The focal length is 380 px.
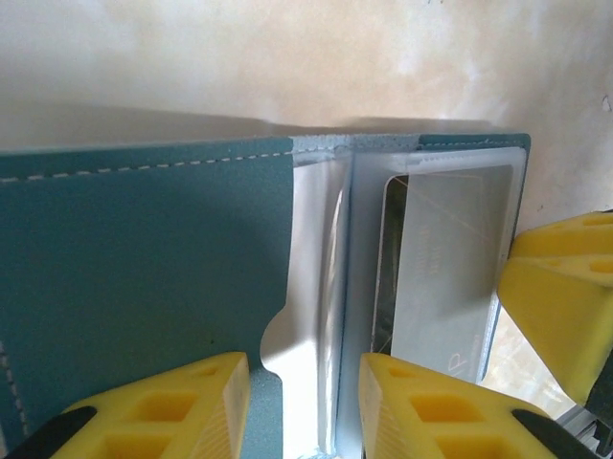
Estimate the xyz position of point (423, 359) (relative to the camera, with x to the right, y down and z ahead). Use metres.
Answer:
(0.039, 0.040, 0.119)

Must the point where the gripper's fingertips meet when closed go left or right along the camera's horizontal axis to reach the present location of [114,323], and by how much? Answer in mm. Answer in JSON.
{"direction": "left", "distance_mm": 35}

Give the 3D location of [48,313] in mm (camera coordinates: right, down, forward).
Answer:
(-42, 13, 62)

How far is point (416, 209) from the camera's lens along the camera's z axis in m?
0.099

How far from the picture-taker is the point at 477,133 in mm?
121

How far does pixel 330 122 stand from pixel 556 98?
10.4 centimetres

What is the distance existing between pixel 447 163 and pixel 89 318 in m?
0.092

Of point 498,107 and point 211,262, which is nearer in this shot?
point 211,262

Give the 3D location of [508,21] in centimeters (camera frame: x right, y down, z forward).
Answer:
(6.4, -6.5, 11.4)

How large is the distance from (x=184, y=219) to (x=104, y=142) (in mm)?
19

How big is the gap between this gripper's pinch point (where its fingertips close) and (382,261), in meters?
0.034

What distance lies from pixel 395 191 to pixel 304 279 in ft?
0.105

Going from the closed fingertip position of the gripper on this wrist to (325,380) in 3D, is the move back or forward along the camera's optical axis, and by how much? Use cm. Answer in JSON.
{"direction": "forward", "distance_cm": 1.9}

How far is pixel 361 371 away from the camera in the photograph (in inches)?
3.53

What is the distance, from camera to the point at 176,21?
6.8 cm

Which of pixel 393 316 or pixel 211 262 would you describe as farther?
pixel 393 316

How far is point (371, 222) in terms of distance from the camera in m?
0.096

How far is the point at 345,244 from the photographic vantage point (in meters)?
0.100

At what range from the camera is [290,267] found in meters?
0.093

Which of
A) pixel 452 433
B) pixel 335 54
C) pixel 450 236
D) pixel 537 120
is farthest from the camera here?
pixel 537 120

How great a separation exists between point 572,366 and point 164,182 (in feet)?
0.363

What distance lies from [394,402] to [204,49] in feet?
0.242

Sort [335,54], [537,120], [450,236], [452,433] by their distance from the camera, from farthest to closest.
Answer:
[537,120] > [450,236] > [335,54] > [452,433]

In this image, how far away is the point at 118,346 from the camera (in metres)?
0.070

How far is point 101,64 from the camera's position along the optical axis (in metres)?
0.063

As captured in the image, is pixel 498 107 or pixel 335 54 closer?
pixel 335 54

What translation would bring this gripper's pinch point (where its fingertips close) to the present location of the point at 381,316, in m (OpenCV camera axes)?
(0.022, -0.011, 0.010)
